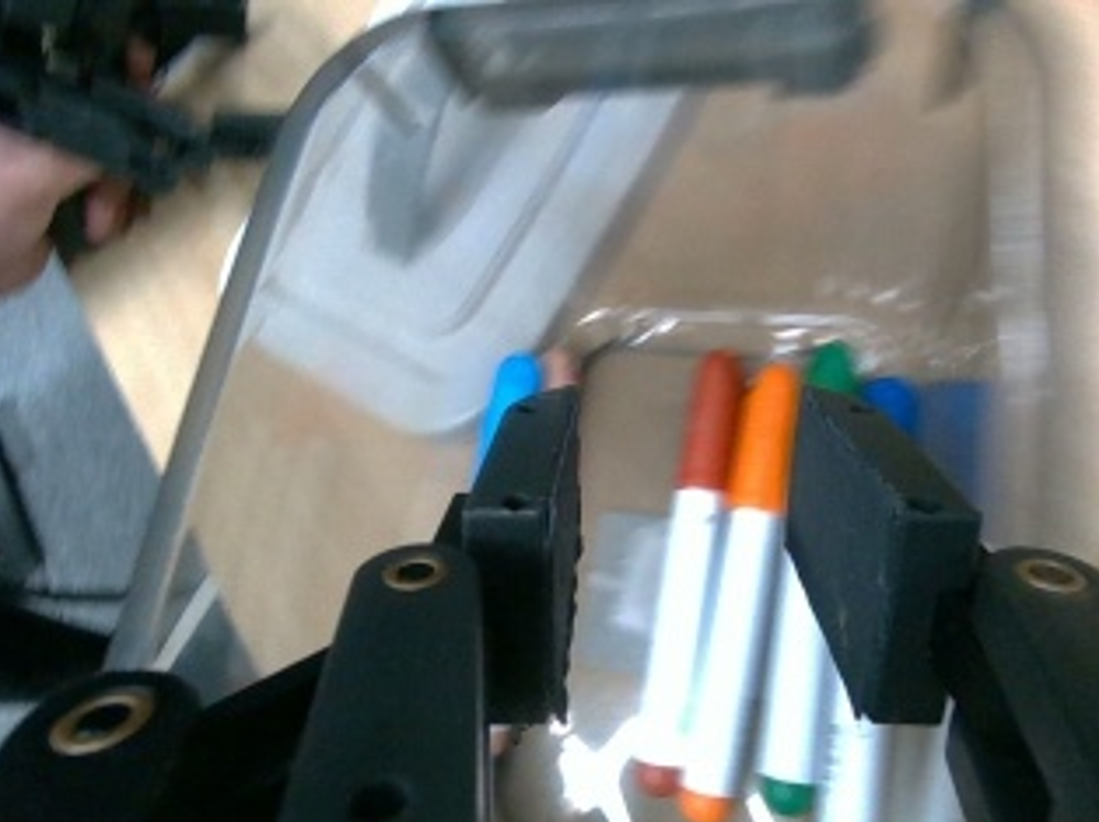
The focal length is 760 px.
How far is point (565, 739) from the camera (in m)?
0.25
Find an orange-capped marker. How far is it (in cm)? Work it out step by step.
Position in the image: (729, 690)
Opposite edges: (716, 591), (771, 599)
Apparent size = sqrt((771 - 716)^2 + (599 - 591)^2) = 56 px
Actual size: about 1.6 cm
Distance = focal length * actual size / apparent size = 760 * 1.6 / 56 = 21.7 cm
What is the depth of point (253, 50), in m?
0.40
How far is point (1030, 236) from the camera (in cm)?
11.9
